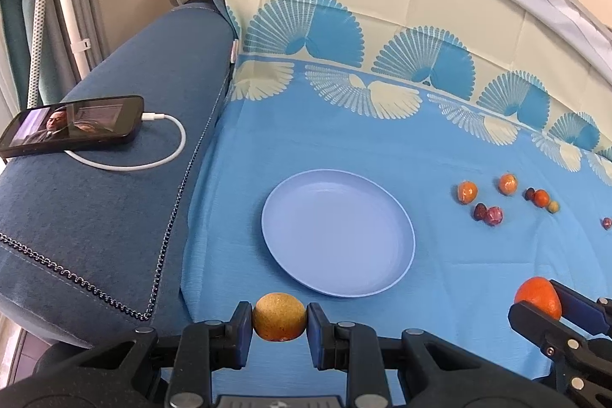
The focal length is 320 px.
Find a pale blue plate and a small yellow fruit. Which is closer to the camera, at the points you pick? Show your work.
Pale blue plate: at (335, 230), depth ≈ 40.8 cm
Small yellow fruit: at (279, 316), depth ≈ 13.4 cm
Compare the depths: 13.4 < 40.8
Closer: small yellow fruit
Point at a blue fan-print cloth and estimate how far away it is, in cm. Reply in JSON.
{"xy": [307, 121], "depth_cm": 56.0}
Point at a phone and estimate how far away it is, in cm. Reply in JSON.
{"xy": [94, 123], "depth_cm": 25.3}
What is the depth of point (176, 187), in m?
0.359
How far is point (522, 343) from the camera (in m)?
0.318
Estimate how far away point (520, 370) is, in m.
0.297
